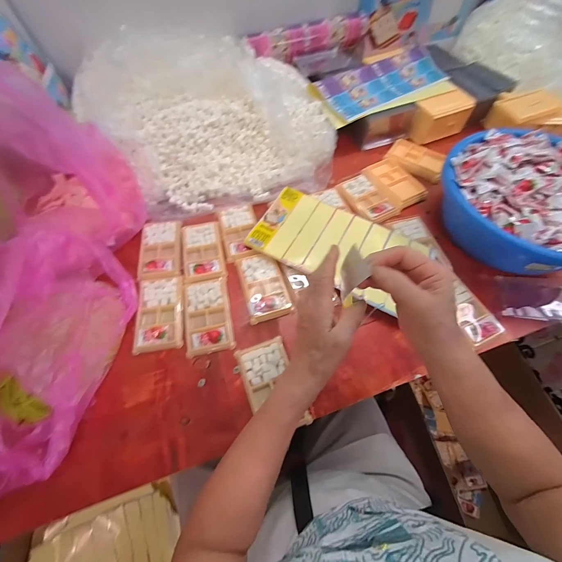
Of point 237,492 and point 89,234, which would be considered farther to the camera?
point 89,234

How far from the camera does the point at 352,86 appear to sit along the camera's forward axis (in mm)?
694

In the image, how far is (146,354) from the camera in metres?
0.47

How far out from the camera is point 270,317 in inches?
19.27

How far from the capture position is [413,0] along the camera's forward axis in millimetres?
744

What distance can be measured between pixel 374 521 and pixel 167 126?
0.80 meters

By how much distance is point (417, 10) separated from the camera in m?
0.77

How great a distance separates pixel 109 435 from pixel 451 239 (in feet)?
2.24

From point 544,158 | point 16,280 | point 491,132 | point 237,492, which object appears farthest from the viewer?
point 491,132

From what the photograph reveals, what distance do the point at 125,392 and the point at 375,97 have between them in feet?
2.73

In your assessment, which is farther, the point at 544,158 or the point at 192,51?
the point at 192,51

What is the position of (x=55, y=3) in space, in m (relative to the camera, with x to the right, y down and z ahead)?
(-0.483, -0.595, 0.589)

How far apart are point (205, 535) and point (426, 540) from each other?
0.20 m

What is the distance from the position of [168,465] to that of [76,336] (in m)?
0.24

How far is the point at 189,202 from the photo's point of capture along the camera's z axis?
0.62m

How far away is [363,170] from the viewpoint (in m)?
0.67

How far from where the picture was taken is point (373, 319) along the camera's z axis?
0.48 metres

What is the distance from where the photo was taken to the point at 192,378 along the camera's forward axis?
0.44m

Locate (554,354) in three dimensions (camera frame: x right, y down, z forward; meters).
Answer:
(0.624, 0.168, 0.628)

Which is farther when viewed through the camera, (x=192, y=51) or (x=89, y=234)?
(x=192, y=51)

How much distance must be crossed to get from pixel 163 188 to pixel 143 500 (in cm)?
83.0

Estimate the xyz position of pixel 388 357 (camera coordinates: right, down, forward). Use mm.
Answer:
(177, 126, 455)

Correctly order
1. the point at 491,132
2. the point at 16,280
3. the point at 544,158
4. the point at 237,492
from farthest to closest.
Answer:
the point at 491,132 > the point at 544,158 > the point at 16,280 > the point at 237,492
